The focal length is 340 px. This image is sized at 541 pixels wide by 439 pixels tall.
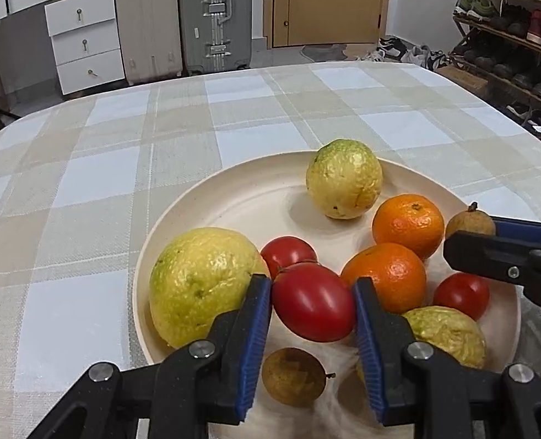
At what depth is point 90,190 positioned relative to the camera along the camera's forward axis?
11.46 inches

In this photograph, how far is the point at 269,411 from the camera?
0.497 ft

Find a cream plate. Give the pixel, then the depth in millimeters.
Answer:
(231, 215), 248 millimeters

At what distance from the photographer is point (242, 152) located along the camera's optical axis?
0.330 meters

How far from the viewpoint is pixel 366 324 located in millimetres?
92

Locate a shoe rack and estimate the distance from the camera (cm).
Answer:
[518,12], 112.0 cm

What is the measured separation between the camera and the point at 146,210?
0.883 ft

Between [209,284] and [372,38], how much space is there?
9.305 ft

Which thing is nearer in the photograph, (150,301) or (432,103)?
(150,301)

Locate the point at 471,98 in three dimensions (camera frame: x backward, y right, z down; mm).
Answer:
(-460, 327, -199)

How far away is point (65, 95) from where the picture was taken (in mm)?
1678

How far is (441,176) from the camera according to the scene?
0.298 meters

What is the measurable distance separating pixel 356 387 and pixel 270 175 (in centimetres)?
17.1

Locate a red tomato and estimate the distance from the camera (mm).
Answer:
(313, 301), 112 mm

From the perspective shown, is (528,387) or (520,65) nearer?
(528,387)

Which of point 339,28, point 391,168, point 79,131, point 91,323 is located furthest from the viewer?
point 339,28

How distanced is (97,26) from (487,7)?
2.086m

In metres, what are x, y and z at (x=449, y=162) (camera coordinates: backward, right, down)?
(-0.316, 0.187, -0.059)

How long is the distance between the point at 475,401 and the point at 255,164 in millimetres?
228

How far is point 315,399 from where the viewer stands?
0.155 meters
